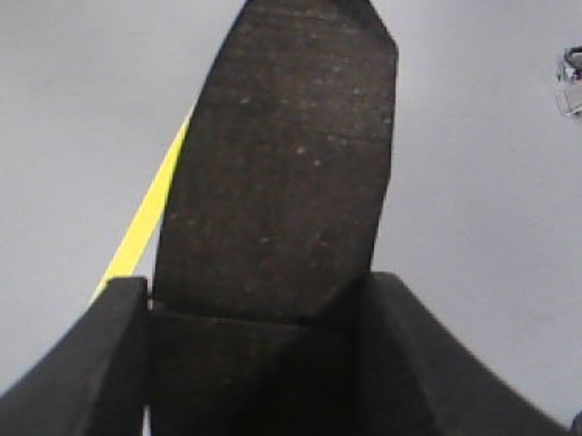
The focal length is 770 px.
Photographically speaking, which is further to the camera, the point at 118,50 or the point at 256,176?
the point at 118,50

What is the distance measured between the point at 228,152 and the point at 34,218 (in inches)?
65.25

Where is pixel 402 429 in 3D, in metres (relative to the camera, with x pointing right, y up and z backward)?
(0.013, -0.025, -0.096)

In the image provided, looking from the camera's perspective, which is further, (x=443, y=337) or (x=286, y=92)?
(x=286, y=92)

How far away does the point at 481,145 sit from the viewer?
6.143 ft

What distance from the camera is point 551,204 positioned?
5.607ft

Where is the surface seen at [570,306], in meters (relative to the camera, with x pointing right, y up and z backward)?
(0.516, -0.161, -1.488)

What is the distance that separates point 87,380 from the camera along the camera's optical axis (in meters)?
0.086

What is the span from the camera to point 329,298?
0.127 metres

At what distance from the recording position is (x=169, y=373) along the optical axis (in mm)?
127

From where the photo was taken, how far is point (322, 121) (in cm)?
12.5

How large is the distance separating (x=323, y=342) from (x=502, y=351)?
134.6cm

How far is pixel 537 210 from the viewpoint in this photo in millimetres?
1692

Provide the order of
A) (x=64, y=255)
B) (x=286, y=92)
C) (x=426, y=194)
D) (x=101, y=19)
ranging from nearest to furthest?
1. (x=286, y=92)
2. (x=64, y=255)
3. (x=426, y=194)
4. (x=101, y=19)

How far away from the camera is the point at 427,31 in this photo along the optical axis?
2318 millimetres

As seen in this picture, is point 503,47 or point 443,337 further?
point 503,47

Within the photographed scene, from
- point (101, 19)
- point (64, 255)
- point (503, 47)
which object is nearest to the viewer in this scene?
point (64, 255)

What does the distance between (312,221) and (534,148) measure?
184.1cm

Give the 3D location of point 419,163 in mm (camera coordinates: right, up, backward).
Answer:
(302, 129, -1822)

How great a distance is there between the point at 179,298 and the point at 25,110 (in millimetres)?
2038

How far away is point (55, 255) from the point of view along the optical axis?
5.237 feet

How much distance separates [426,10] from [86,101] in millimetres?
1115

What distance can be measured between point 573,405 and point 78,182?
3.694 ft
